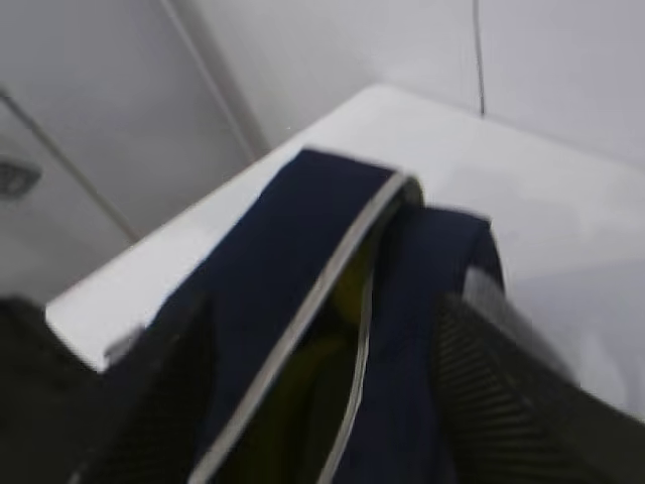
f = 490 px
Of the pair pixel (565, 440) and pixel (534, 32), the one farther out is pixel (534, 32).
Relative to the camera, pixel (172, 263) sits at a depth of 23.6 inches.
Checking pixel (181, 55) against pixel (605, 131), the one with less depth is pixel (605, 131).
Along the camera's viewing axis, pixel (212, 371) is 4.6 inches out.
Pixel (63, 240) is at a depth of 36.2 inches.
